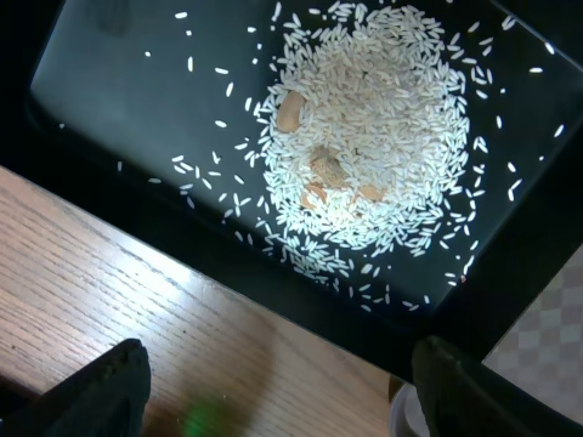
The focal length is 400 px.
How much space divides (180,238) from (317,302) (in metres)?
0.080

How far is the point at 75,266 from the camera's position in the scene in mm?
216

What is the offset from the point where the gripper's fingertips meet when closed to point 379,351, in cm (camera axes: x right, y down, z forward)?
(4.9, 3.5, 11.0)

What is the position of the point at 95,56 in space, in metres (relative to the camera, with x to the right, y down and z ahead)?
(-0.094, -0.078, 0.185)

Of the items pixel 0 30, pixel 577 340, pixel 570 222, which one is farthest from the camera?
pixel 577 340

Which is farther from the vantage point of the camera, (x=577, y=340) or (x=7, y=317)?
(x=577, y=340)

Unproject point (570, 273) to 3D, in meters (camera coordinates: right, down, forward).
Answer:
(0.161, 0.032, 0.231)

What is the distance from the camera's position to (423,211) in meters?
0.215

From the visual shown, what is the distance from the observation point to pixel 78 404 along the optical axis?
66 mm

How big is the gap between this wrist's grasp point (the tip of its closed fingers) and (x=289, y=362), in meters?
0.156

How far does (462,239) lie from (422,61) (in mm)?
98

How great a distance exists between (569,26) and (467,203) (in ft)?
0.302

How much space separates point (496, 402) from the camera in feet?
0.198

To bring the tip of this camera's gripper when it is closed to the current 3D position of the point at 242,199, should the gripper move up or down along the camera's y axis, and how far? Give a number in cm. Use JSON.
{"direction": "up", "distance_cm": 4.4}

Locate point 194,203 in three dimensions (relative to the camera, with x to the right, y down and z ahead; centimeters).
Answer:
(-5.1, -0.8, 20.7)

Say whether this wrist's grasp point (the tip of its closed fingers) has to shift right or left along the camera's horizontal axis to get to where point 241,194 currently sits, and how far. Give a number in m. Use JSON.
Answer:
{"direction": "left", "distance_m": 0.023}

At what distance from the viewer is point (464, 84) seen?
0.198 metres

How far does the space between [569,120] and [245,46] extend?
0.170 meters

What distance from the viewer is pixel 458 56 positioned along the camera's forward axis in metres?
0.195

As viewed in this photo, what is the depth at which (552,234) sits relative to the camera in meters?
0.196

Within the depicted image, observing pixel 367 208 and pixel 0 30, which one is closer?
pixel 0 30

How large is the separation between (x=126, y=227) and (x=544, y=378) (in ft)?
0.860

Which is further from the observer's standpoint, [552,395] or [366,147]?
[552,395]

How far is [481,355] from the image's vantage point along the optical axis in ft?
0.645

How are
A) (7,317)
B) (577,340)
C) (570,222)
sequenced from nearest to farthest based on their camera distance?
1. (570,222)
2. (7,317)
3. (577,340)

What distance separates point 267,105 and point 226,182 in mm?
45

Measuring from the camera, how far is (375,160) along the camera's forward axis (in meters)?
0.203
